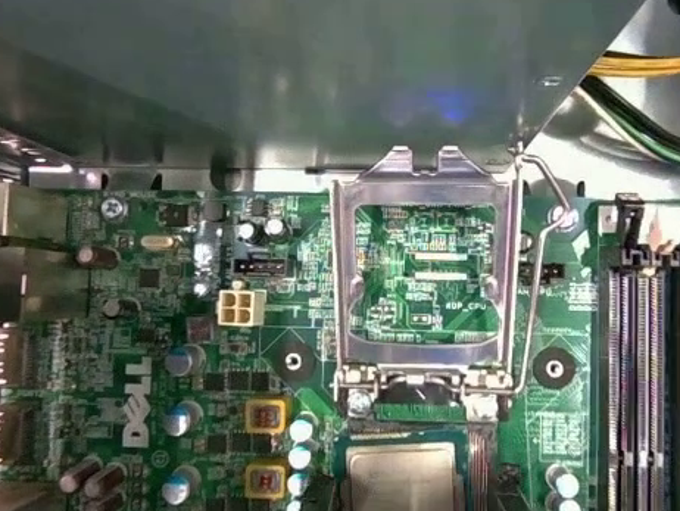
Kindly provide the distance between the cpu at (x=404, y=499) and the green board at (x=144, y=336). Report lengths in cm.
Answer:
8.9 centimeters
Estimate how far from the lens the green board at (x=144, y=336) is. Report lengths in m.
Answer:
0.176 meters
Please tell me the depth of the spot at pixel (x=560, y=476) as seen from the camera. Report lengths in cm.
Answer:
15.7 centimeters
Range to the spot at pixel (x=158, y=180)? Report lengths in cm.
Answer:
18.7 centimeters
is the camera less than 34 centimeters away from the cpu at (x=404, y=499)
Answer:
yes
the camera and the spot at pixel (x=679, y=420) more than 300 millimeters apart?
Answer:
no
